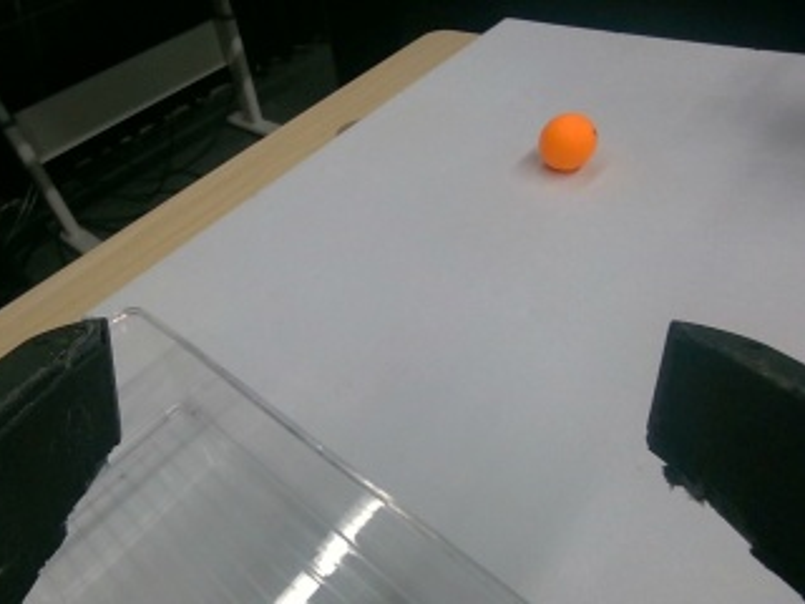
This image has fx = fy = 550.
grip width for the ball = 4.0 cm
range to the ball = 39.0 cm
